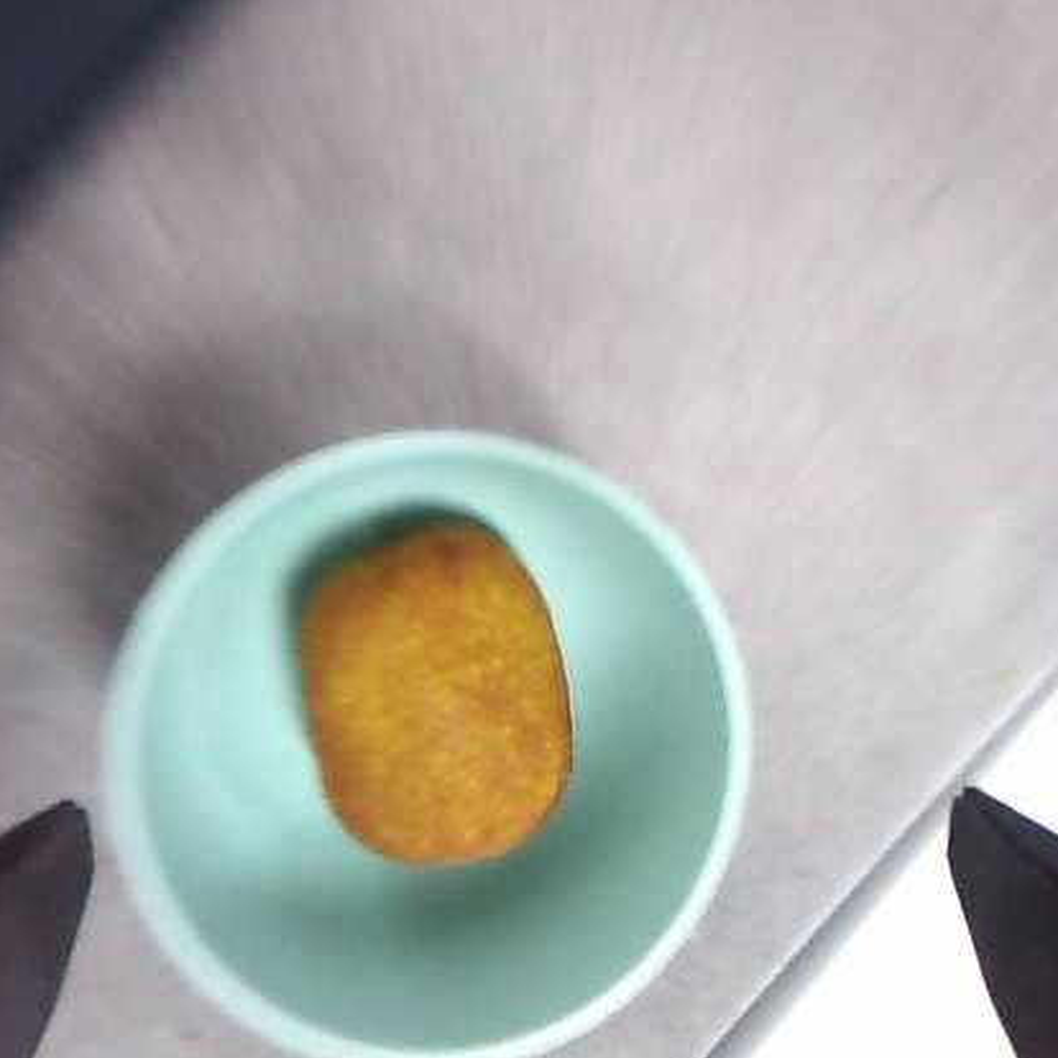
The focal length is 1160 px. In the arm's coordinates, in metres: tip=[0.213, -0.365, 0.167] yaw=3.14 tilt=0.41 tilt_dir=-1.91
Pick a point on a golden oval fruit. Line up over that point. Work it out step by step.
Golden oval fruit: pixel (438, 693)
Where the gripper would land: (454, 712)
Error right in the picture ≈ -0.003 m
Error up in the picture ≈ 0.004 m
Picture right, in the arm's axes = (cos(yaw), sin(yaw)) = (cos(3.14), sin(3.14)) = (-1.000, 0.002)
Picture up, in the arm's axes = (-sin(yaw), cos(yaw)) = (-0.002, -1.000)
Move = error right × picture right + error up × picture up = -0.003 × (-1.000, 0.002) + 0.004 × (-0.002, -1.000) = (0.003, -0.004) m
Target = tip + move = (0.213, -0.365) + (0.003, -0.004) = (0.216, -0.369) m
Distance to move = √(0.003² + (-0.004)²) = 0.005 m
Lined up before the move (within 0.02 m)? 0.005 < 0.02, so yes
